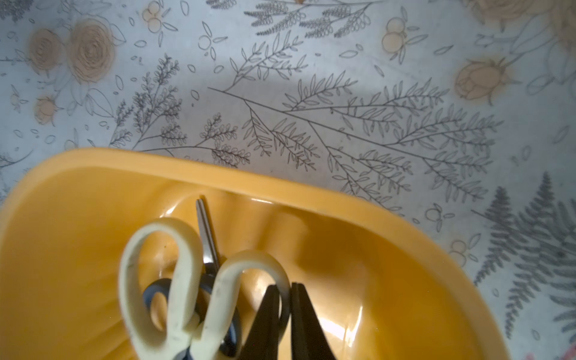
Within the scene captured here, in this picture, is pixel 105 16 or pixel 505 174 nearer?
pixel 505 174

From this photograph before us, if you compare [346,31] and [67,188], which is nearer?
[67,188]

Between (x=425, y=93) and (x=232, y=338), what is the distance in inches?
6.38

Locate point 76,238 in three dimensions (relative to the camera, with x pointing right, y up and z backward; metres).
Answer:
(-0.084, -0.022, -0.081)

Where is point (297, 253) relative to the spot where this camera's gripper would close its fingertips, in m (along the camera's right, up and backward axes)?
(0.006, 0.012, -0.019)

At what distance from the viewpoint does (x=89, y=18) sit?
13.5cm

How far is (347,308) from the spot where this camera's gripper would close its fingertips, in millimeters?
40

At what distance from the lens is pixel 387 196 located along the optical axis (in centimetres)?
10.8

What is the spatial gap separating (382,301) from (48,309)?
146 millimetres

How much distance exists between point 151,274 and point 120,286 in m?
0.033

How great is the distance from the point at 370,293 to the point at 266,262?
62mm

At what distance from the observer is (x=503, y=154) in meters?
0.098

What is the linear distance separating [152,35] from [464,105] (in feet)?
0.600

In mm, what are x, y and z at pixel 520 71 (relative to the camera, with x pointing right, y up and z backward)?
(111, 47, -95)

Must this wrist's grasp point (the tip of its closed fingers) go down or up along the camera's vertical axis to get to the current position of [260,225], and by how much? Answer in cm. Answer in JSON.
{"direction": "up", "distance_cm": 2.6}

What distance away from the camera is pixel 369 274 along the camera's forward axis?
10.7 centimetres

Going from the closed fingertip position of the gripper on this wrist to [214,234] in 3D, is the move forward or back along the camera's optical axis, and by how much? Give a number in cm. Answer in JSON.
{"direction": "forward", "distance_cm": 2.8}

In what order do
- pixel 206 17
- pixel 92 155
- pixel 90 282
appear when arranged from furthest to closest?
pixel 206 17, pixel 90 282, pixel 92 155

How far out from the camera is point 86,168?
0.062 meters

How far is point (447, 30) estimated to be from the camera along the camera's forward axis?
9.9 centimetres

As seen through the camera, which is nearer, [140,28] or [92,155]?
[92,155]

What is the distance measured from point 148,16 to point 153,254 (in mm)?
141

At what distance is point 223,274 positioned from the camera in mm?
87

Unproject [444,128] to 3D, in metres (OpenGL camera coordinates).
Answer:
(0.080, 0.024, -0.101)

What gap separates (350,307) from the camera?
110 millimetres

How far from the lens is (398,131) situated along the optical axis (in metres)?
0.105

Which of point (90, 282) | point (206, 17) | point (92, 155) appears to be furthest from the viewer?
point (206, 17)
